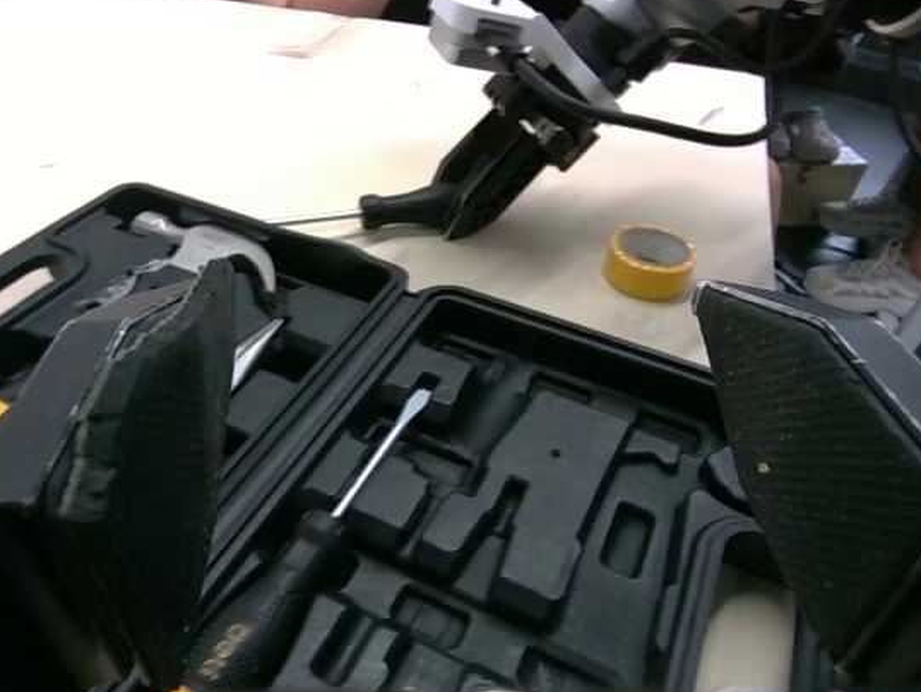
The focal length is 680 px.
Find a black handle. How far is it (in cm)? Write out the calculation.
Pixel: (238, 653)
Endpoints: (247, 588), (297, 634)
Span in pixels = √((297 - 247)² + (634 - 588)²) = 68 px
Real span ≈ 2.1 cm
Distance = focal length × real span / span in pixels = 680 × 2.1 / 68 = 21.0 cm
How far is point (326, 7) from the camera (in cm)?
88.5
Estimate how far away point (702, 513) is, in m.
0.238
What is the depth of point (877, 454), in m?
0.063
